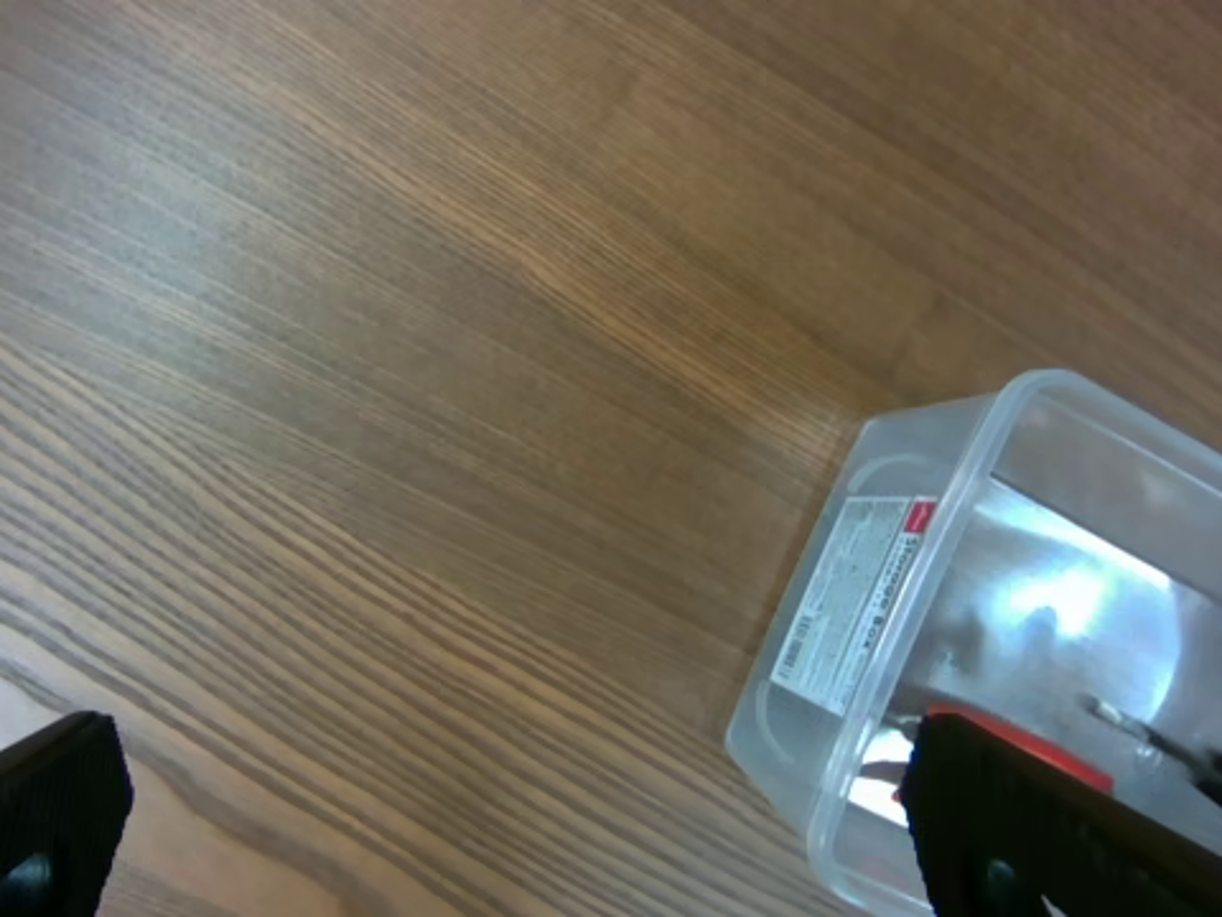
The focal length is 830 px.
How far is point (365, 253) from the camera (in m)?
0.322
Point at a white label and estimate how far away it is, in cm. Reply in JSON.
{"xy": [874, 536], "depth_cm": 29.9}
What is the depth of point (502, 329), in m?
0.332
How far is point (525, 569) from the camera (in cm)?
33.4
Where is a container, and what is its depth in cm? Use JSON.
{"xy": [1050, 559], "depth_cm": 37.4}
